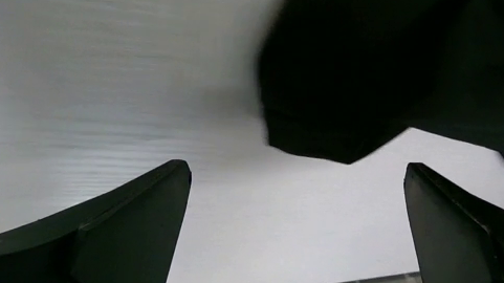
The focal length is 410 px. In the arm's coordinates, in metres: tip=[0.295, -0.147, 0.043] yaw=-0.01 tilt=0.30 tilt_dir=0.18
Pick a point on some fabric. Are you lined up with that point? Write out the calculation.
Fabric: pixel (467, 4)
Going straight down, the gripper lands at: (277, 119)
Offset right in the picture ≈ 0.074 m
Offset up in the picture ≈ 0.041 m
Picture right, in the arm's axes = (cos(yaw), sin(yaw)) = (cos(-0.01), sin(-0.01)) = (1.000, -0.010)
Picture up, in the arm's axes = (-sin(yaw), cos(yaw)) = (0.010, 1.000)
Move = offset right * picture right + offset up * picture up = 0.074 * (1.000, -0.010) + 0.041 * (0.010, 1.000) = (0.074, 0.040) m
Goal = tip + move = (0.295, -0.147) + (0.074, 0.040) = (0.369, -0.107) m
Distance to move = sqrt(0.074^2 + 0.040^2) = 0.084 m
Lined up (within 0.02 m)? 0.084 >= 0.02, so no
